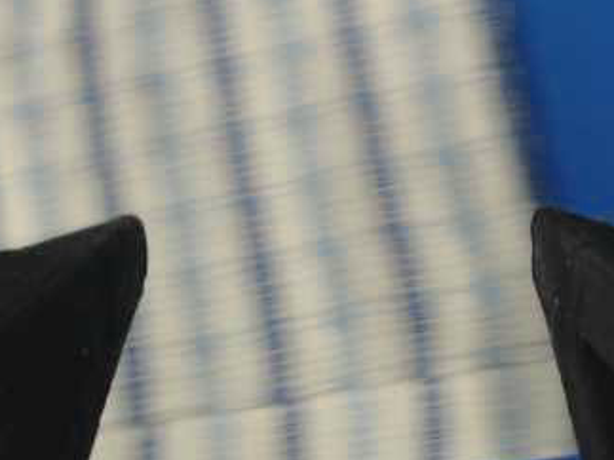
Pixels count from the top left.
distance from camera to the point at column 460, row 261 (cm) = 23
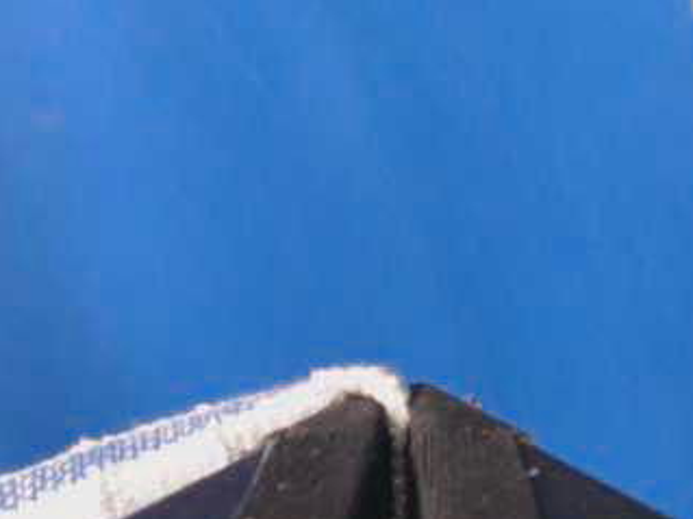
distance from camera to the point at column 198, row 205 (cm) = 32
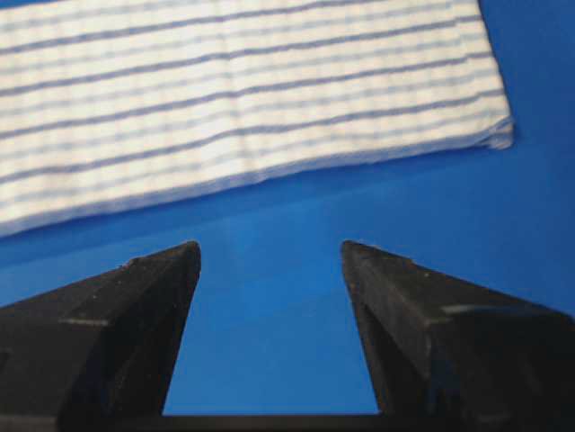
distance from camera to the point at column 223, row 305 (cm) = 30
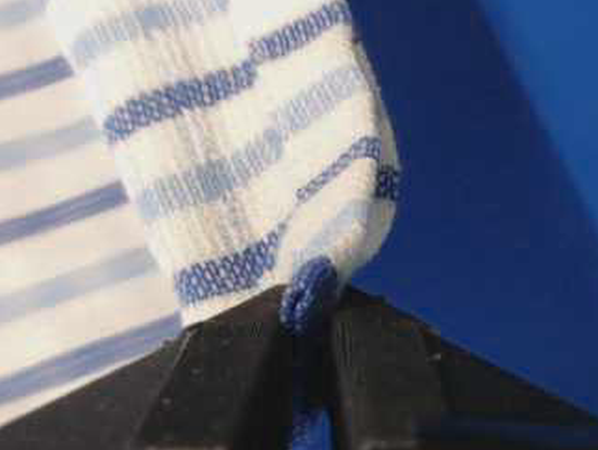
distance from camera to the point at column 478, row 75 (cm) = 23
